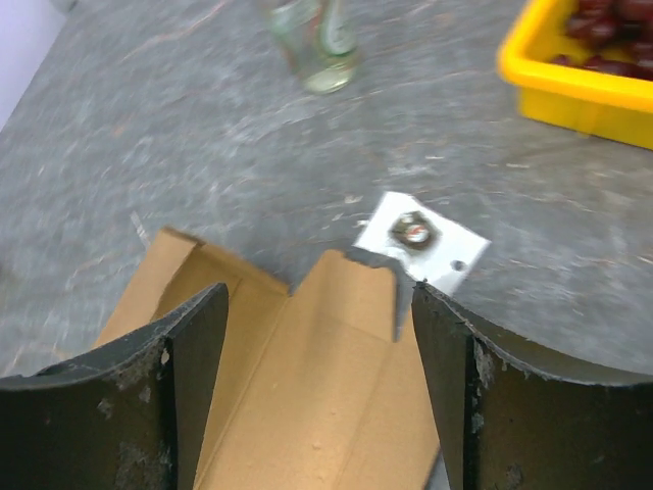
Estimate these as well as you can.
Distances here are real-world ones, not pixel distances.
The Euclidean distance from the point at (292, 120) to the point at (179, 50) measures 23 cm.
Out of the point at (122, 411) and the point at (140, 97), closest to the camera is the point at (122, 411).
When the point at (598, 468) and the point at (292, 120) are compared by camera distance, the farther is the point at (292, 120).
Measured from the camera, the point at (179, 50) sits behind the point at (573, 157) by 23 cm.
